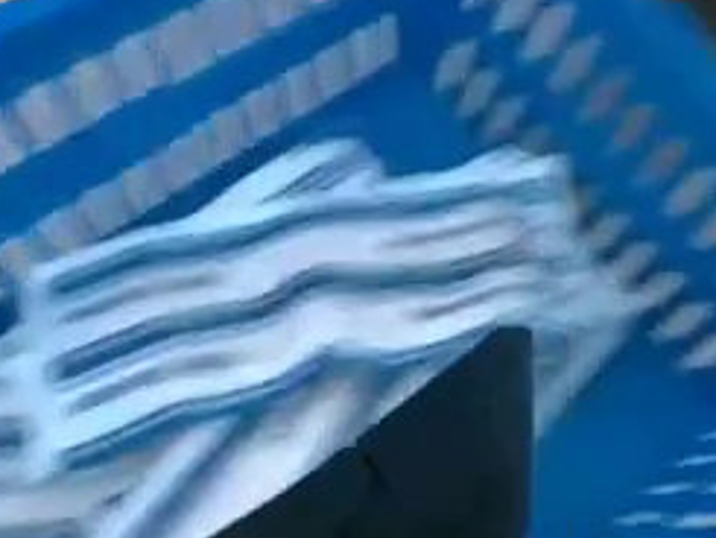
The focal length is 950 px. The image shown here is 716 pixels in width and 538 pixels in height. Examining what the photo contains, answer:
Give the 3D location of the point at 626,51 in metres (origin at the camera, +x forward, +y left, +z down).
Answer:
(0.141, -0.041, -0.034)

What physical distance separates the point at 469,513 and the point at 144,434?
0.09 m

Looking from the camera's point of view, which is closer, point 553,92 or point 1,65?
point 1,65

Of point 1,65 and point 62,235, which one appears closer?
point 1,65

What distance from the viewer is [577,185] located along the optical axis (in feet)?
0.55

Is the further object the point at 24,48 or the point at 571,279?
the point at 571,279

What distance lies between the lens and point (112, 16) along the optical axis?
140 millimetres

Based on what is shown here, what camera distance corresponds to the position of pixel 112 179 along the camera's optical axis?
16.4 cm

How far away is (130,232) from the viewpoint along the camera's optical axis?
160 millimetres

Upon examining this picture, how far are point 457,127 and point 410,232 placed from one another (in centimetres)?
4.0

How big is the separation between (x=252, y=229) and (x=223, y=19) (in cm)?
3.3

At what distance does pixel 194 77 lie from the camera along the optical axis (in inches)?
6.22

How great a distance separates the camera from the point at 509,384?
8.9cm

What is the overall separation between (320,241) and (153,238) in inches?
1.00

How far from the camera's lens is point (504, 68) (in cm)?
16.9

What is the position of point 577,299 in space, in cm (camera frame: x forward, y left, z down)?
(15.9, -3.7, 0.5)

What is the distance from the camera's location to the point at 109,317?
15.2 centimetres

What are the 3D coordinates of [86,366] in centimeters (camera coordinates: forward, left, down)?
(15.2, 3.8, 1.4)

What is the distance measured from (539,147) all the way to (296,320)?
0.06 meters

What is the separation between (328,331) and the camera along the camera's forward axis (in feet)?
0.49

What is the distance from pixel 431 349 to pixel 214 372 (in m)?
0.03
